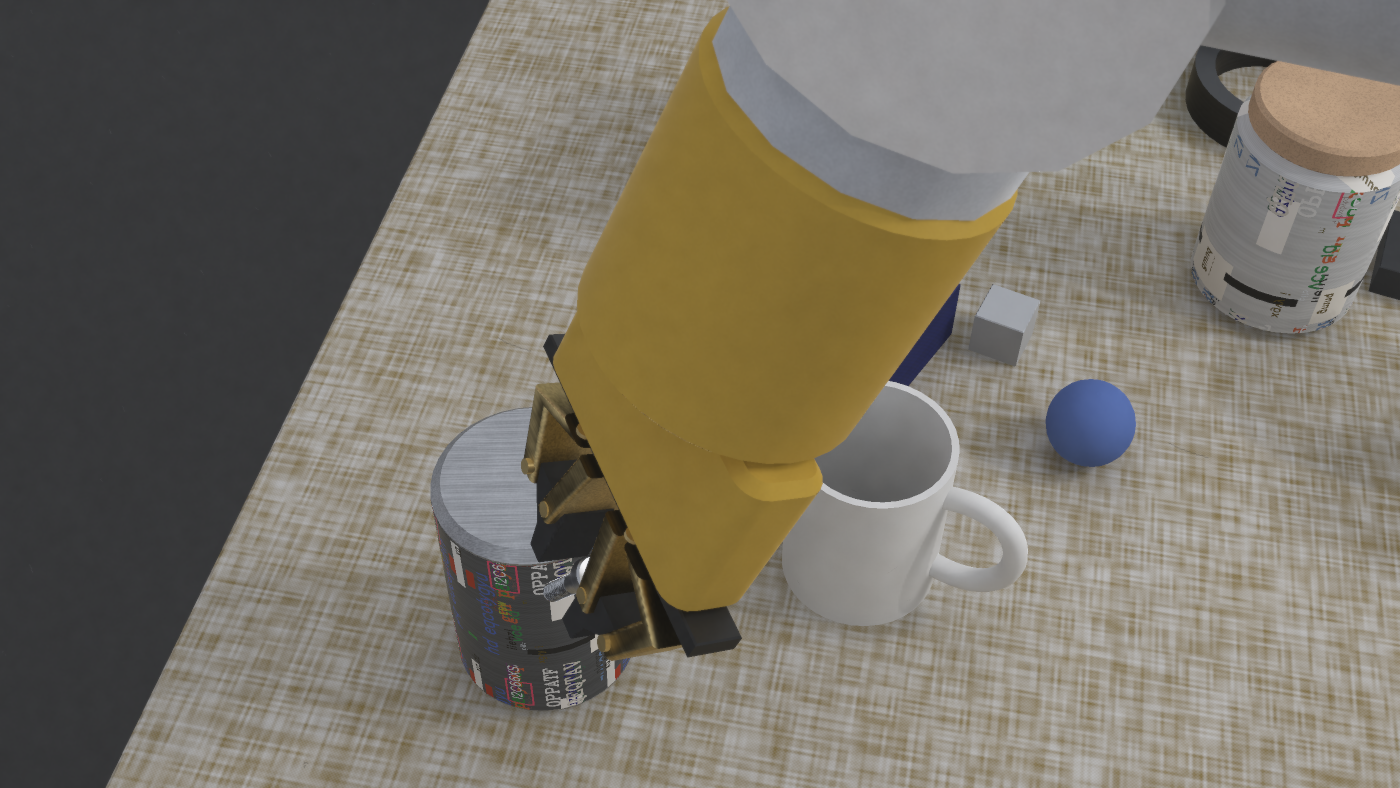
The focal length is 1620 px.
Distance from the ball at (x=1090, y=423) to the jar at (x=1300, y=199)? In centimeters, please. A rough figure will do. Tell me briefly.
~14 cm
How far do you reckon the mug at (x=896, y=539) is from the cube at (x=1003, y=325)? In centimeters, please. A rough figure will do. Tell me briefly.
It comes to 17 cm.
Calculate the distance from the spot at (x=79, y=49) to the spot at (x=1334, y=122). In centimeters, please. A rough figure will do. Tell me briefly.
Roughly 186 cm in a straight line.
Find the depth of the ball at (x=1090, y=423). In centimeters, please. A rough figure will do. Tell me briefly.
It's about 71 cm away.
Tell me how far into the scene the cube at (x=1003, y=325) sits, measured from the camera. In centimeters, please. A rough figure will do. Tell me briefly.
Maybe 77 cm.
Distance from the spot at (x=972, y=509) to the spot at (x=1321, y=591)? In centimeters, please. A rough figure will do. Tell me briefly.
roughly 18 cm
